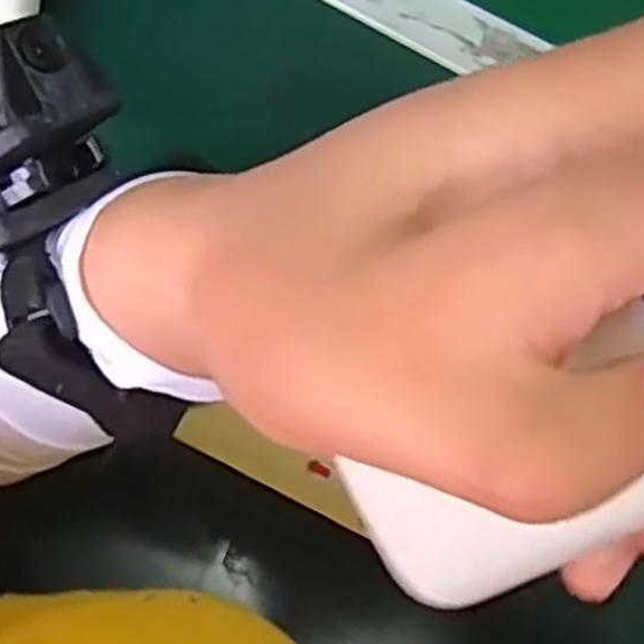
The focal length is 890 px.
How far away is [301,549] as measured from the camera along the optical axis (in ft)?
1.535

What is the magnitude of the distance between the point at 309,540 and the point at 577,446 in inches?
14.81

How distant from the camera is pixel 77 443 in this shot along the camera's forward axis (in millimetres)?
253

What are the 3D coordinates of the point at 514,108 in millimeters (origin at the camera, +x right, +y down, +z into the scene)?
(28, -31, 128)

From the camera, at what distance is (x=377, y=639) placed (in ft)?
1.556

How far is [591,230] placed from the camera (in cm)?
10.5

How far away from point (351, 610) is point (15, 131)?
35.2 cm

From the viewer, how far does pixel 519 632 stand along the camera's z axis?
457 millimetres

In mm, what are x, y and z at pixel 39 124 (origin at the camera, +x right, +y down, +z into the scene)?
(-60, -42, 180)

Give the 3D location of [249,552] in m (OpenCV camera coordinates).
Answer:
(-0.036, 0.107, 0.457)

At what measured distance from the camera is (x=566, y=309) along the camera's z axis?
0.354 ft

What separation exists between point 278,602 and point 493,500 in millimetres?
374

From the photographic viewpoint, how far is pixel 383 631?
1.557 ft

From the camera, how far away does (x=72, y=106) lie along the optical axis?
18.7 centimetres

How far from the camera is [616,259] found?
4.18 inches
